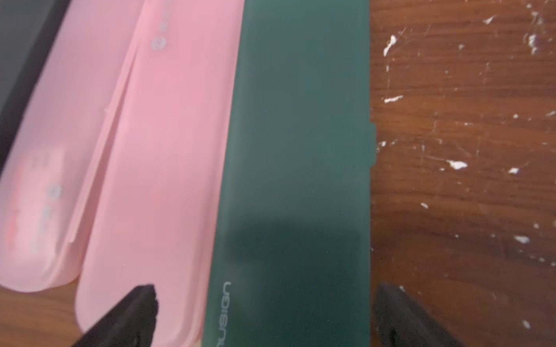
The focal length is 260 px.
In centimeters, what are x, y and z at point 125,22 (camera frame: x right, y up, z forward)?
(-11.7, 10.8, 18.3)

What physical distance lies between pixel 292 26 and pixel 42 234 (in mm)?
193

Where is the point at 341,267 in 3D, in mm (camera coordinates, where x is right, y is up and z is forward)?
(26, -37, 119)

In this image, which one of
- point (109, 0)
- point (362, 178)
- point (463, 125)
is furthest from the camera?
point (109, 0)

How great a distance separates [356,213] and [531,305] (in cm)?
8.4

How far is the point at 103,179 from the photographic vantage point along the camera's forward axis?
16.2 cm

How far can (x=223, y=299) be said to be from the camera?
12.3 cm

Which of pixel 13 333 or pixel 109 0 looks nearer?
pixel 13 333

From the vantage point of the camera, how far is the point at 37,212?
6.22 inches

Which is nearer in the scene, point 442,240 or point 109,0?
point 442,240

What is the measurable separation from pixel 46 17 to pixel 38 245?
16.8 cm

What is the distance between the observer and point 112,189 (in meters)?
0.153

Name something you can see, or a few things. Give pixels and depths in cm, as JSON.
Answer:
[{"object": "dark green case", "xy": [302, 98], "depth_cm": 13.8}]

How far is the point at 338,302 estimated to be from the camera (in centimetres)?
11.7

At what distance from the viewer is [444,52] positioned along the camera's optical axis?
15.8 centimetres

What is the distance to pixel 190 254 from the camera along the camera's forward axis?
0.137 m

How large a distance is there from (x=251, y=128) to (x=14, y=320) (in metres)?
0.201

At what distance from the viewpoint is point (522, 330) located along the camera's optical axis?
12.9 centimetres
